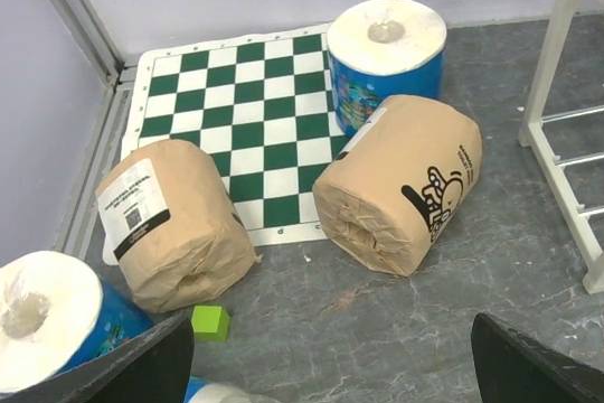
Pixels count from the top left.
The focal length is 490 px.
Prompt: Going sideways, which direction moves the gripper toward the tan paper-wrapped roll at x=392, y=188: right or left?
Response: right

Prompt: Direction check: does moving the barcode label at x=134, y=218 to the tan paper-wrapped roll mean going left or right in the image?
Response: right

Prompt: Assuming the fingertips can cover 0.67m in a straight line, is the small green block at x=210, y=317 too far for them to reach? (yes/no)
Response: No

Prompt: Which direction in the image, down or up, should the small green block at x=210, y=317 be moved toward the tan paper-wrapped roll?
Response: up

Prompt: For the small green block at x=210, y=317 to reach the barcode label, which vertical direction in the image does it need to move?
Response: up

